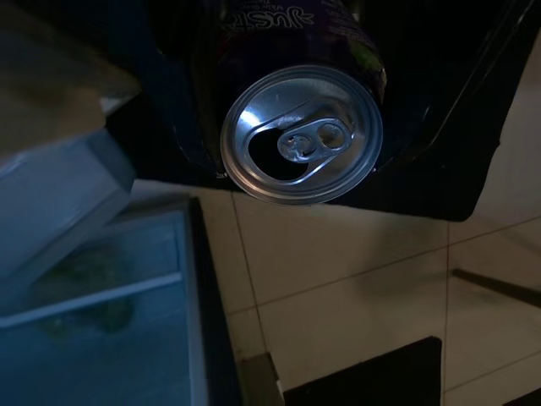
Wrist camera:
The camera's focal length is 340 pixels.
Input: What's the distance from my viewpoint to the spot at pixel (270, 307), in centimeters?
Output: Roughly 85 centimeters.
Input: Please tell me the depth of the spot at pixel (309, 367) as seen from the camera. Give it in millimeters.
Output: 933 millimeters, roughly.
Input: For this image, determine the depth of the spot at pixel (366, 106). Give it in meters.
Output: Maybe 0.08 meters.
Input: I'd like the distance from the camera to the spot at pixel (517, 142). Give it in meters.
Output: It's 0.91 meters away.
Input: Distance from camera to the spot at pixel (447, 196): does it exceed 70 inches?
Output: No
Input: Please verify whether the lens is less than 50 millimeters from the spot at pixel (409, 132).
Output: No
